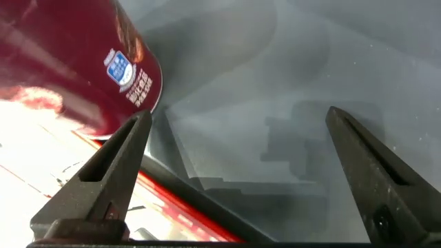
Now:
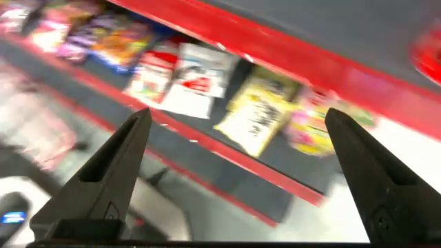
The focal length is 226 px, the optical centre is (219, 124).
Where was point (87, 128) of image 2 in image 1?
hidden
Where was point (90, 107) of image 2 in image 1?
hidden
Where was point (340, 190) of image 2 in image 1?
hidden
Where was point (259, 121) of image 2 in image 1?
hidden
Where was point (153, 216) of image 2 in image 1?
out of view
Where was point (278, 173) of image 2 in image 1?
out of view
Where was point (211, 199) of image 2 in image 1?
hidden
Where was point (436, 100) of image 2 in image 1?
out of view
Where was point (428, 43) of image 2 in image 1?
out of view
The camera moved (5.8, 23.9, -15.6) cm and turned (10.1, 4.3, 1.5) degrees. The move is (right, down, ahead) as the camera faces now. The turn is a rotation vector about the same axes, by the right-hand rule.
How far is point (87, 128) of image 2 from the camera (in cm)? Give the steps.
Match in image 1: hidden, so can't triangulate
Estimated depth ≈ 121.0 cm
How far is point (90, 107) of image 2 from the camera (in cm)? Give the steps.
Match in image 1: hidden, so can't triangulate
Estimated depth ≈ 112.2 cm
